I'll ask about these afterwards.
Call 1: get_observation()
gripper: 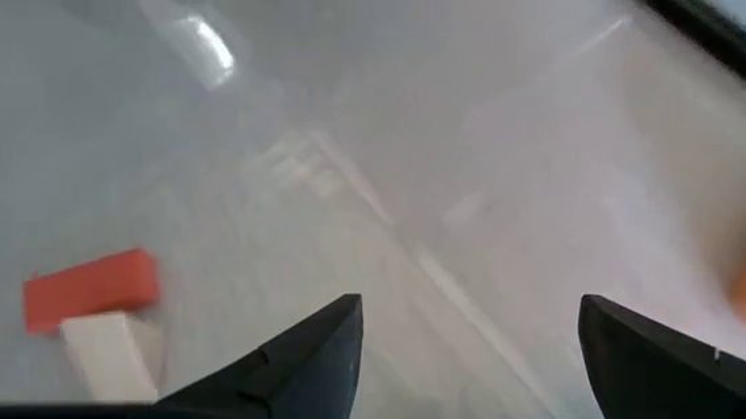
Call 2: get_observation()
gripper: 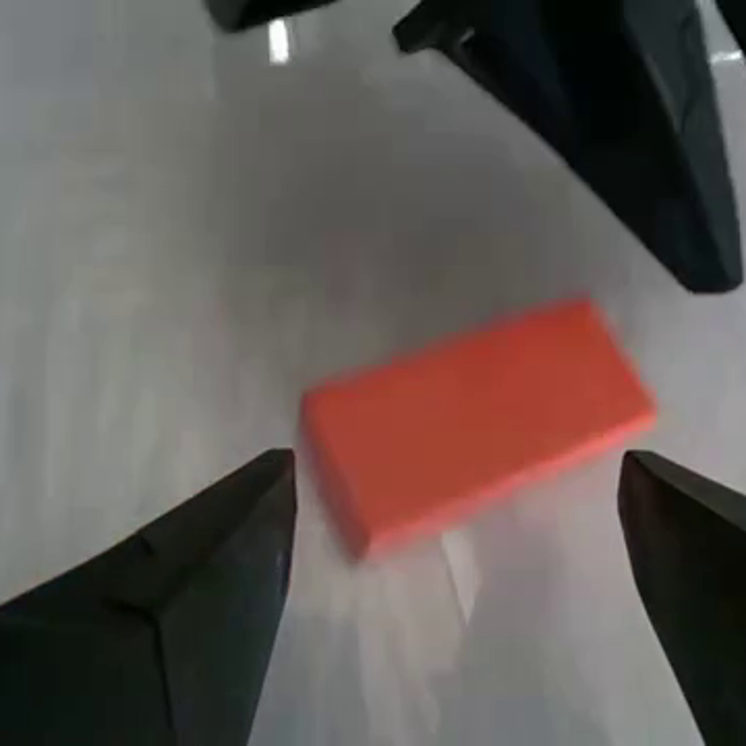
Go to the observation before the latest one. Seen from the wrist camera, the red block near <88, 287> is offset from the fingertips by 7.7 inches left.
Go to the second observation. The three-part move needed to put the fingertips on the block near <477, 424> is 0.2 inches right, 0.0 inches up and 0.8 inches forward.
